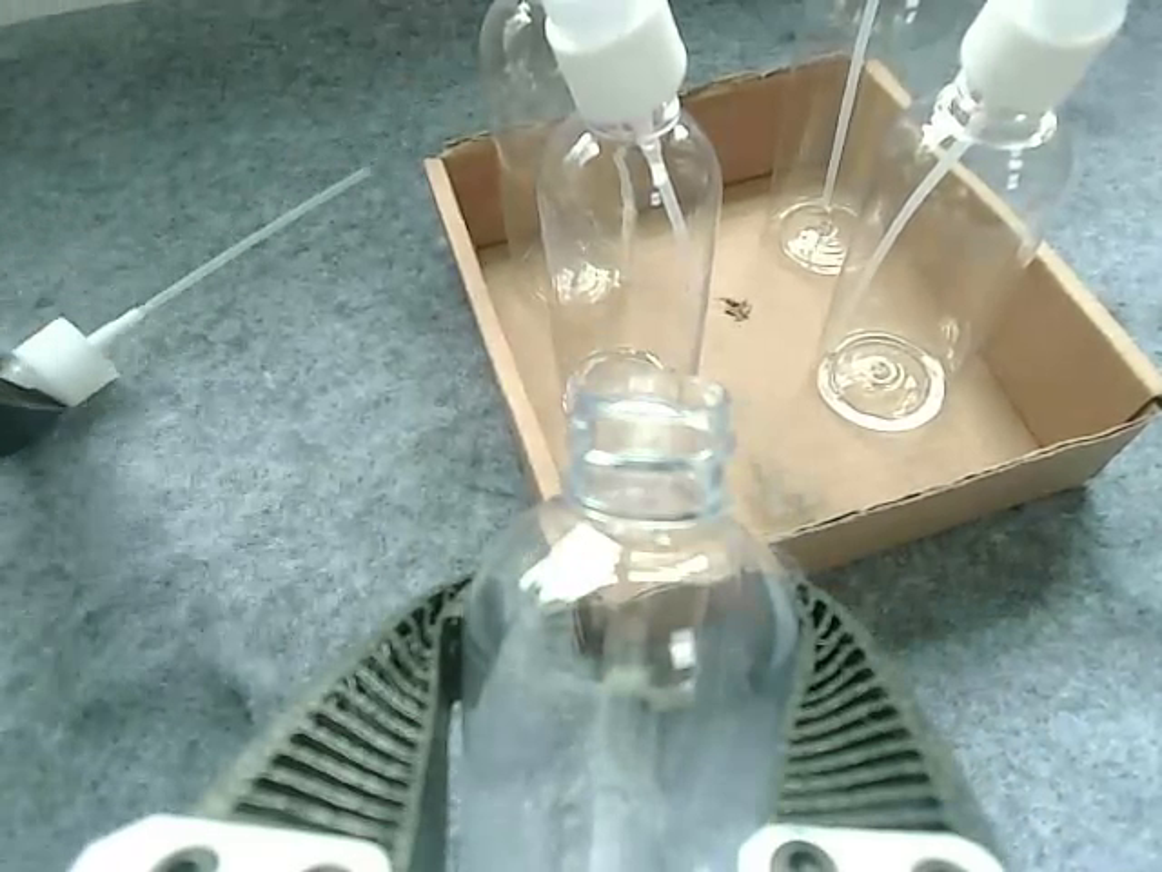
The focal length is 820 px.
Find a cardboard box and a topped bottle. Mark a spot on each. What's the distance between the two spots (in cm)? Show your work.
Cardboard box: at (1059, 391), depth ≈ 23.3 cm
Topped bottle: at (630, 177), depth ≈ 16.9 cm
Difference across the image ≈ 13.0 cm
Depth difference = 23.3 - 16.9 = 6.4 cm
Straight-line distance = √(difference across the image² + depth difference²) = √(13.0² + 6.4²) = 14.5 cm
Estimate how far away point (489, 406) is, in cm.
25.7
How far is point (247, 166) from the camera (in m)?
0.32
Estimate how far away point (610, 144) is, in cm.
16.5
